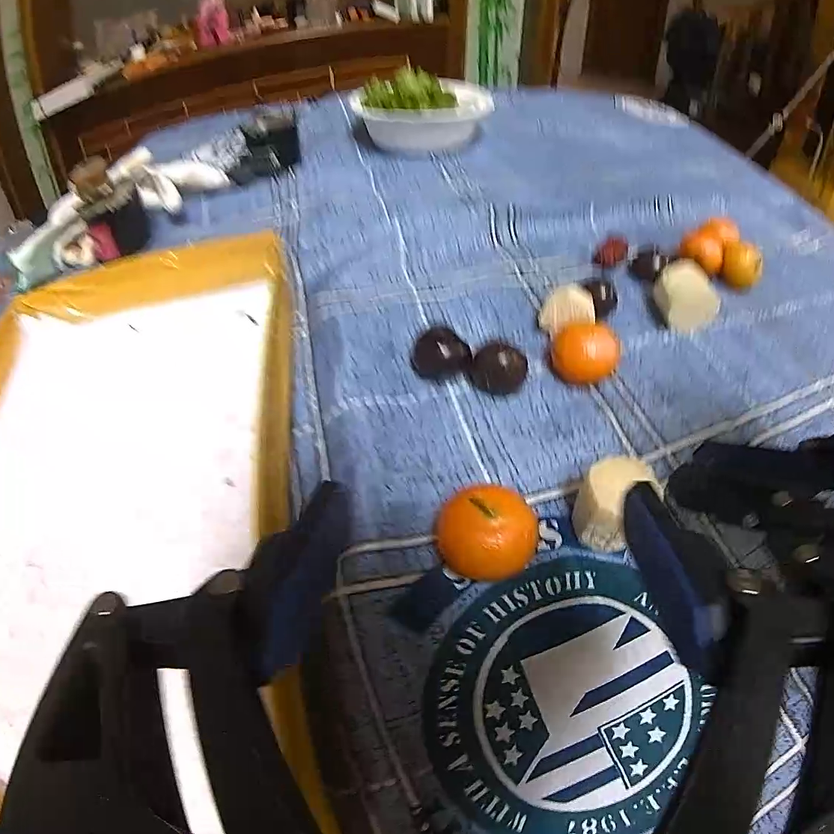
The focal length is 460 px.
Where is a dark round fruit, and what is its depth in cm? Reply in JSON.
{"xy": [441, 356], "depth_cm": 21.6}
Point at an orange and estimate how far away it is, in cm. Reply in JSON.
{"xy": [486, 532], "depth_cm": 14.7}
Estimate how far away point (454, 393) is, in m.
0.222
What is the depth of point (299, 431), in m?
0.200
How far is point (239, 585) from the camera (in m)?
0.071
